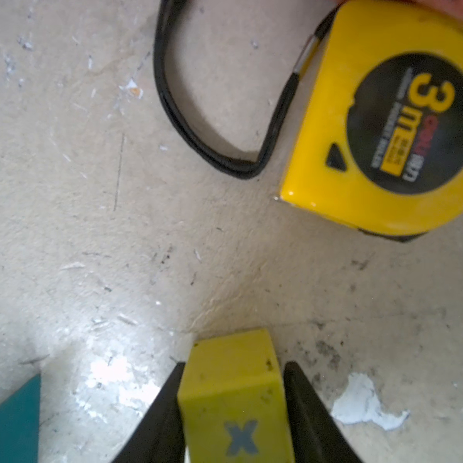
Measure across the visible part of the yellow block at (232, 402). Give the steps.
Actual size ≈ 2.9 cm
Edges: (181, 411), (284, 394)
Size in pixels = sqrt((284 - 181)^2 + (411 - 394)^2) = 104 px
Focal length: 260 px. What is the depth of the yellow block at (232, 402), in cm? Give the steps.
Distance = focal length * actual size / size in pixels = 260 * 2.9 / 104 = 7.2 cm
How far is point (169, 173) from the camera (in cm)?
9.6
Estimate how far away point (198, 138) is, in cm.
9.0
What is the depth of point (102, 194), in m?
0.10
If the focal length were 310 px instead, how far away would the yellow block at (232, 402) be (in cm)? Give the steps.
Distance = focal length * actual size / size in pixels = 310 * 2.9 / 104 = 8.6 cm
